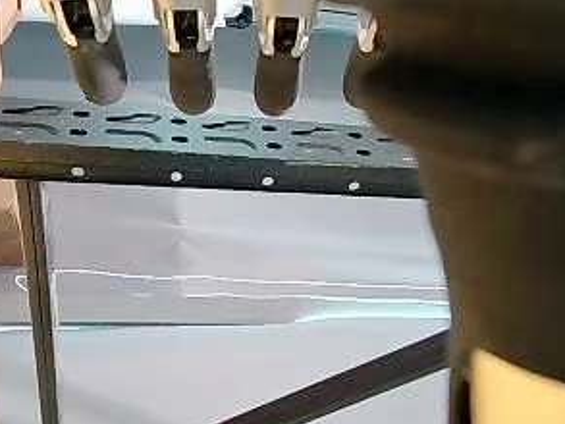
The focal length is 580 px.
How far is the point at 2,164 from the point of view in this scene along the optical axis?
13.20 inches

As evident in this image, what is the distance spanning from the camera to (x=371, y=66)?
2.52 inches

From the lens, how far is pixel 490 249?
5.7cm

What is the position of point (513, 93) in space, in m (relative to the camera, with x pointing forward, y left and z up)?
(0.052, -0.020, 0.011)

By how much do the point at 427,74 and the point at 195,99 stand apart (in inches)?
5.45

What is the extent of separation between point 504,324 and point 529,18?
0.096 feet

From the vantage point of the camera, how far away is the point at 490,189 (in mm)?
54

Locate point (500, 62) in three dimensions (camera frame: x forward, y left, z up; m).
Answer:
(0.053, -0.019, 0.013)

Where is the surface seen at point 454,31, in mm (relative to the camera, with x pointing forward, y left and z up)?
(54, -16, 17)

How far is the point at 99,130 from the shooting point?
0.359 metres

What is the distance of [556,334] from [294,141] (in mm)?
364

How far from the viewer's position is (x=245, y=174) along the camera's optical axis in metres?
0.395

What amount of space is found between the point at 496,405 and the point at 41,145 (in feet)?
1.077

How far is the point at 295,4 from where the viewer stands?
14.8cm

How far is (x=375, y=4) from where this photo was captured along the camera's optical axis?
0.060 meters

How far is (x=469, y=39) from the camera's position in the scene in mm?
53
